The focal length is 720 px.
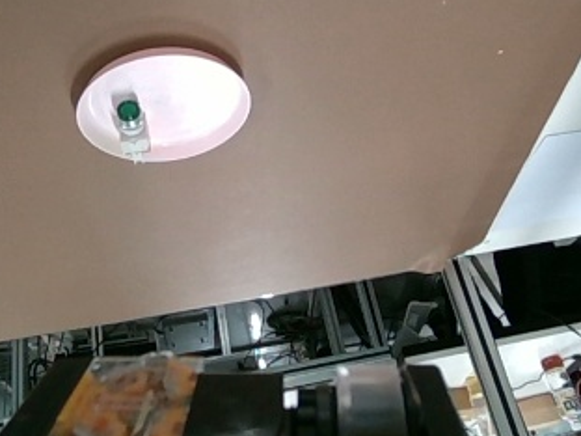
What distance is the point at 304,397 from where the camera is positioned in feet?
0.46

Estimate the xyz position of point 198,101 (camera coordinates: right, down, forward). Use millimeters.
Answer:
(-98, -125, 762)

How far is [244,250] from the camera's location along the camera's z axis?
111.6 cm

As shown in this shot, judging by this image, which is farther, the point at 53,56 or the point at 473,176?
the point at 473,176

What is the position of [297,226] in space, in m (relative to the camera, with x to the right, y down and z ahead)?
(0.010, 0.010, 1.080)

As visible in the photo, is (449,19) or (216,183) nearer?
(449,19)

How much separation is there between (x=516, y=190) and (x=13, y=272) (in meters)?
0.76

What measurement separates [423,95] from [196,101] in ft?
0.89

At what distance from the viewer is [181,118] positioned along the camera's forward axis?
2.572ft

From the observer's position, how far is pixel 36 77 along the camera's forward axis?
695 mm

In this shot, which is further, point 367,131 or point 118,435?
point 367,131

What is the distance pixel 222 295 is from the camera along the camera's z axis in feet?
4.08

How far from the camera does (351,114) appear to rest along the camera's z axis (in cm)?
85.2

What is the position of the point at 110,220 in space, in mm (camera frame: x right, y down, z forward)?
(-238, 2, 961)

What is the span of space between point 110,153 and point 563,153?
65.8cm

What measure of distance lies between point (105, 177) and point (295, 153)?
234 mm

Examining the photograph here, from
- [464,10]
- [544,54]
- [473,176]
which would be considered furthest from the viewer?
[473,176]

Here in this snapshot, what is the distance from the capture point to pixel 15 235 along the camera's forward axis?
0.95 m

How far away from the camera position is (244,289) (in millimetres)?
1246

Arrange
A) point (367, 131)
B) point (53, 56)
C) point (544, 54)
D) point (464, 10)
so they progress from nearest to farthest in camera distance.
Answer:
1. point (53, 56)
2. point (464, 10)
3. point (544, 54)
4. point (367, 131)

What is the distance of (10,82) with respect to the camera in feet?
2.27

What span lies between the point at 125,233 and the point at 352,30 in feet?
1.49

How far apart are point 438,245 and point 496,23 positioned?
546mm
